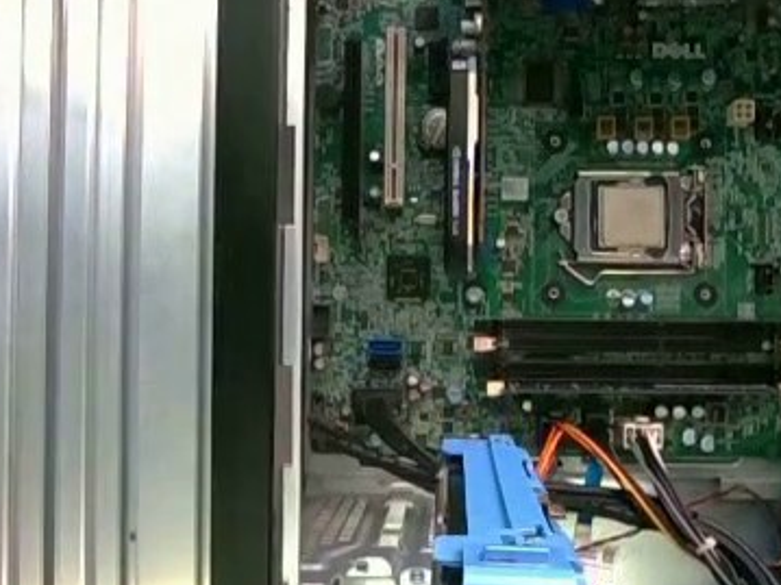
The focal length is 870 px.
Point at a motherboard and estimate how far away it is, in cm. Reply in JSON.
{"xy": [562, 229], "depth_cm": 42.2}
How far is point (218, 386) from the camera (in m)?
0.267
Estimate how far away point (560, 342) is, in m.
0.417
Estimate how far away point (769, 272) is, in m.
0.418
